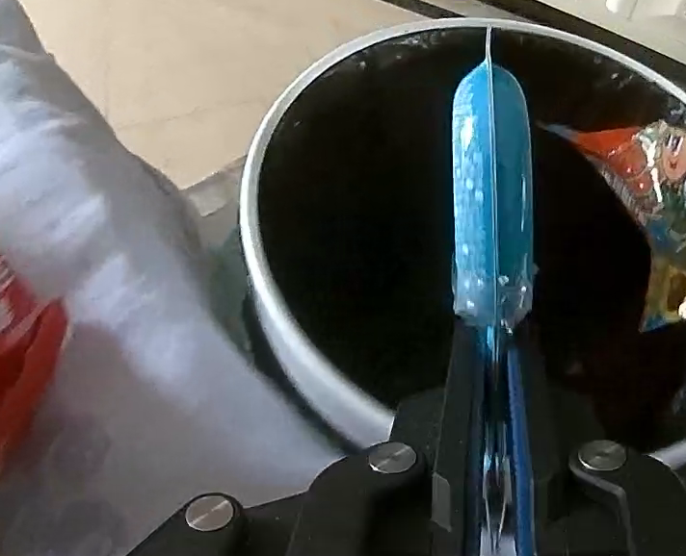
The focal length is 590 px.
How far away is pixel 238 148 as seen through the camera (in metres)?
0.83

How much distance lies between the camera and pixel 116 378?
0.17 meters

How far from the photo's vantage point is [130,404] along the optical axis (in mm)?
166

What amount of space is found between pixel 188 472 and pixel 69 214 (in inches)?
3.88

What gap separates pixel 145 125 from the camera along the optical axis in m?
0.85

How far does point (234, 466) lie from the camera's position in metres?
0.16

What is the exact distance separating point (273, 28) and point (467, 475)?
3.363 feet

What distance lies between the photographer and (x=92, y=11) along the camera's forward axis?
985mm

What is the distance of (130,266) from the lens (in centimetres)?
18.8

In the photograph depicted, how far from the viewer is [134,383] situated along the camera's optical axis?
16.9 cm

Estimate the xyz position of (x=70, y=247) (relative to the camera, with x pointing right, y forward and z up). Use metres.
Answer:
(-0.094, 0.189, 0.007)

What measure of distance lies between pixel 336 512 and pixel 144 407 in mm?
112

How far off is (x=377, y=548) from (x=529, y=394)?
0.115 feet

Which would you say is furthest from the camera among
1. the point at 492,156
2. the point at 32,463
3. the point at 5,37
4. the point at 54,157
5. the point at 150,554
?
the point at 5,37

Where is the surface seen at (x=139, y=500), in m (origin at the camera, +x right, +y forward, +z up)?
(-0.059, 0.152, -0.062)

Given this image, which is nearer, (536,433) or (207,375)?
(536,433)

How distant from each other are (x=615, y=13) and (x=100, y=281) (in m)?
1.09

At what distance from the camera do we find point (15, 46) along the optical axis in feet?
0.79

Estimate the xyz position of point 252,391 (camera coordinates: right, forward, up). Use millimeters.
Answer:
(-27, 171, -33)

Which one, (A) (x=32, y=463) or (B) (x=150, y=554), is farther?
(A) (x=32, y=463)

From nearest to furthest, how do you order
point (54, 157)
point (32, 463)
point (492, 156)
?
point (492, 156) → point (32, 463) → point (54, 157)

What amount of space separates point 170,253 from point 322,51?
0.85 meters

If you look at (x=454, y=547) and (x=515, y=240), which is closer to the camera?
(x=454, y=547)
